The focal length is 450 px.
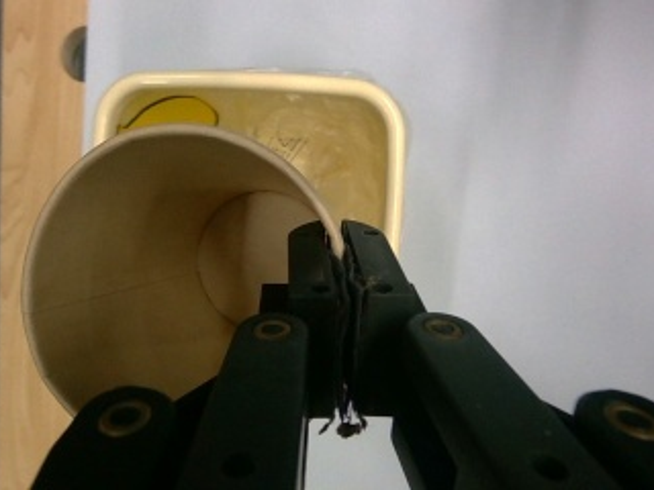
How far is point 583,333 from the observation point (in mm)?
359

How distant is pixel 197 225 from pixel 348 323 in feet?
0.338

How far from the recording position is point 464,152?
354mm

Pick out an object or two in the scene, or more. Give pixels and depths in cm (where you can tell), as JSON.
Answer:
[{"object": "bin", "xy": [368, 154]}, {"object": "cup", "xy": [152, 266], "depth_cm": 14.9}]

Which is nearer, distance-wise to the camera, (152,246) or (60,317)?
(60,317)

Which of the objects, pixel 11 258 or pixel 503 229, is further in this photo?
pixel 11 258

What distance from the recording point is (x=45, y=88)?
388 mm

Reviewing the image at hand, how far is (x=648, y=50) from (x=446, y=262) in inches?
8.30

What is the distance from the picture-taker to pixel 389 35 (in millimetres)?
352

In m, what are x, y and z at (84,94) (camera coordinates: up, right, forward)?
(0.131, -0.210, 0.367)

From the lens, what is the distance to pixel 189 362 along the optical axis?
0.481ft

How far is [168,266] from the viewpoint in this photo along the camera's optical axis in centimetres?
16.0

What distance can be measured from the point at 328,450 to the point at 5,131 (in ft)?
1.363

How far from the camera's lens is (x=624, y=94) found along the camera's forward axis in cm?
34.6

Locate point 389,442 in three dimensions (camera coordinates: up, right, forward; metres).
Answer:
(-0.164, 0.051, 0.372)

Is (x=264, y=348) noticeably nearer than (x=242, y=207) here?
Yes

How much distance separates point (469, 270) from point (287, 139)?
0.575ft

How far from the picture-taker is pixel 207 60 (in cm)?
36.0
